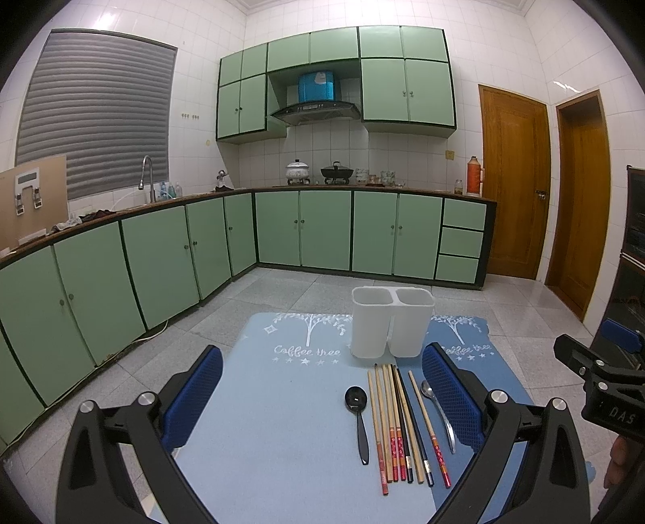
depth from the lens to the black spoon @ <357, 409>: 33 centimetres
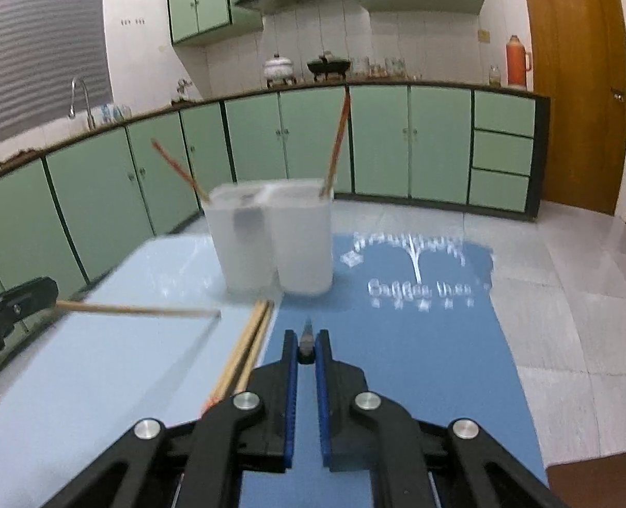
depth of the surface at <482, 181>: 164 centimetres
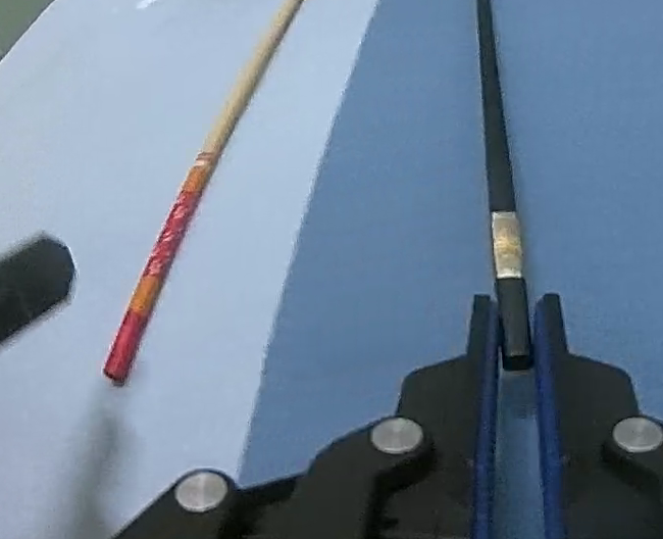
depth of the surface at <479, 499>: 7 centimetres
